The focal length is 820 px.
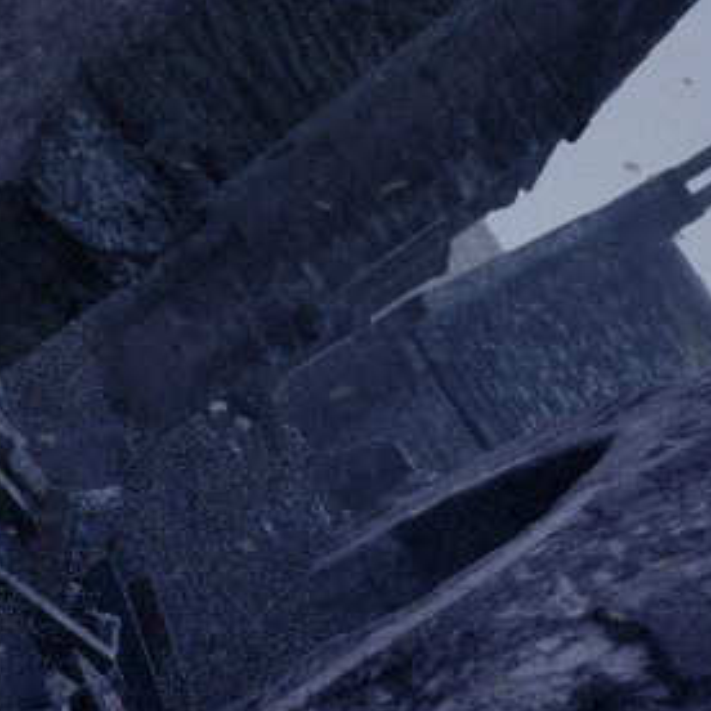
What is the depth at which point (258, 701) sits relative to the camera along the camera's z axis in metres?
4.57

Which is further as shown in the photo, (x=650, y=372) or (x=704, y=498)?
(x=650, y=372)

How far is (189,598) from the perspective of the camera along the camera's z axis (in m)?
6.87

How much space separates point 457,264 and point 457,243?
4.51 feet

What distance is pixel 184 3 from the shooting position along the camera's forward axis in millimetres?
2660

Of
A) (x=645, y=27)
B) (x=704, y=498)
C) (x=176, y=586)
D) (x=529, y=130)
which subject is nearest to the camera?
(x=704, y=498)

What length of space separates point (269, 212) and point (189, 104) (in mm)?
5002

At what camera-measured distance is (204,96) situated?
2.84m

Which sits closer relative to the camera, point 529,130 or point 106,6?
point 106,6

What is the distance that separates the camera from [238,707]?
468 cm

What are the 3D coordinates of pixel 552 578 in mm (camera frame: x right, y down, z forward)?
(772, 914, 3563)

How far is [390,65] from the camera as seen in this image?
23.0 ft

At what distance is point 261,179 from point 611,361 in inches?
504

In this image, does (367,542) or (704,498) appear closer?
(704,498)

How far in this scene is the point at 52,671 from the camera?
4309 mm

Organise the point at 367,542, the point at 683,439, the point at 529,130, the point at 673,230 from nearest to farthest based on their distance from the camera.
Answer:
1. the point at 683,439
2. the point at 529,130
3. the point at 367,542
4. the point at 673,230

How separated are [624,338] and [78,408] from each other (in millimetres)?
15012

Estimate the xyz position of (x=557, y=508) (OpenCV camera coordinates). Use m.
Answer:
(1.11, 0.88, 5.01)

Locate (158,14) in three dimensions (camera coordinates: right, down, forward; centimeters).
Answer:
(-67, -115, 271)

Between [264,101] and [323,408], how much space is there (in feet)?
42.7

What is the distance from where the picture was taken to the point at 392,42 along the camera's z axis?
3.03 meters

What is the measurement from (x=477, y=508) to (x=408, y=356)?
23.3 ft

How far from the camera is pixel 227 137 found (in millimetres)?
2983
